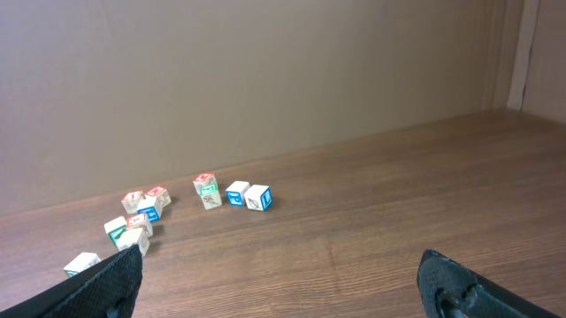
the blue-edged cube at [239, 186] horizontal offset from tool tip: Left 2.8 in.
the plain white cube at [87, 259] from gripper fingertips: 15.9 in.
remaining stroke from the fingertips to the blue-edged cube at [239, 186]: 13.8 in.
